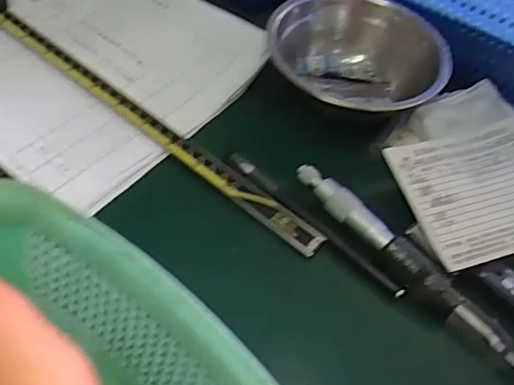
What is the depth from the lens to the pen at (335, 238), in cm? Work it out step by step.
Edge pixels: (229, 155), (404, 294)
Real size across the view ≈ 14.0 cm
Size in pixels = √((404 − 229)² + (294 − 155)²) = 223 px
Focal length ≈ 570 px
Distance = focal length × real size / size in pixels = 570 × 14.0 / 223 = 35.8 cm
